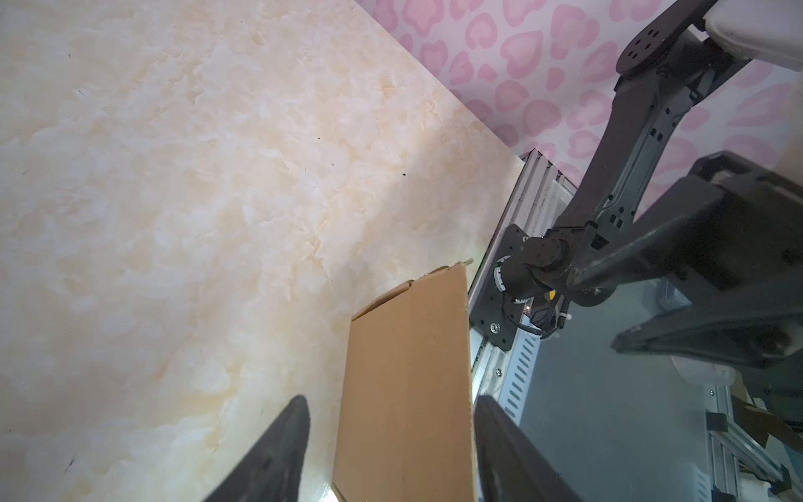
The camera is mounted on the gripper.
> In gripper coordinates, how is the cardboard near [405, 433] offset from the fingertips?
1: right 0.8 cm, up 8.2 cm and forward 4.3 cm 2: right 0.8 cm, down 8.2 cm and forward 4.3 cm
2
